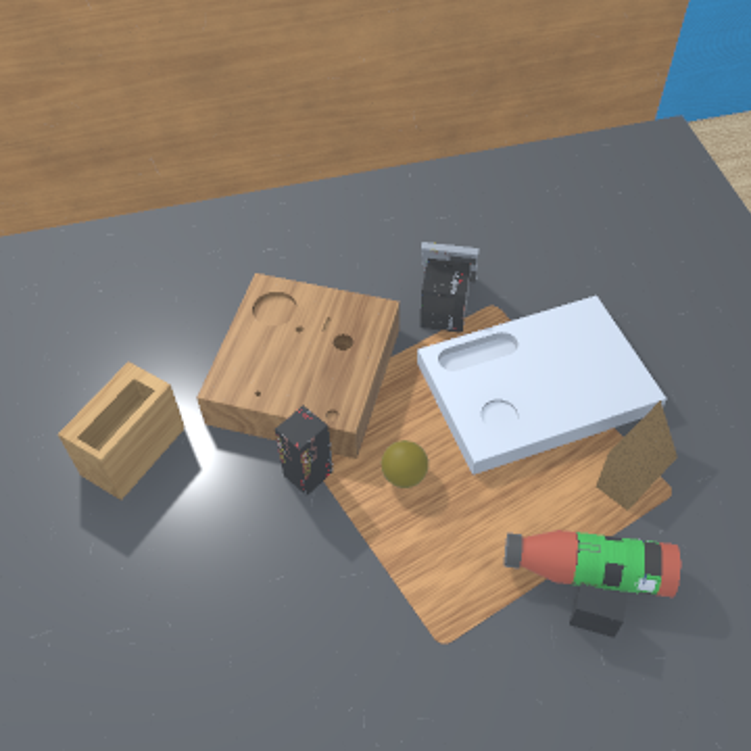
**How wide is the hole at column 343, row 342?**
About 0.02 meters.

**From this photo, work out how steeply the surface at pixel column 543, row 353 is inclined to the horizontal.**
About 0 degrees.

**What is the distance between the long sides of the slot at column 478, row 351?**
About 0.03 meters.

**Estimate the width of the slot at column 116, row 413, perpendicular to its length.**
About 0.03 meters.

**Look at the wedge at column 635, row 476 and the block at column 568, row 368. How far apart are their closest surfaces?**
About 0.02 meters.

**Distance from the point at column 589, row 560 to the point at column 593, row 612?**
About 0.04 meters.

